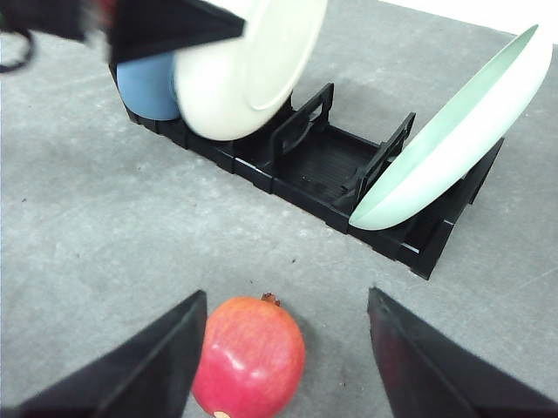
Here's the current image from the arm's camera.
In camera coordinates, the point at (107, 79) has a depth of fifty-six centimetres.
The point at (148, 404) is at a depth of eight centimetres.
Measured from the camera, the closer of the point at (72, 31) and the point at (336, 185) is the point at (72, 31).
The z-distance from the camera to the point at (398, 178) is thirty-four centimetres.
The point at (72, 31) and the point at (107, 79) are thirty-six centimetres apart.
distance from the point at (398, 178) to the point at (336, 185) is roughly eight centimetres
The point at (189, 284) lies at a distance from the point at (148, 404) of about twenty-seven centimetres.
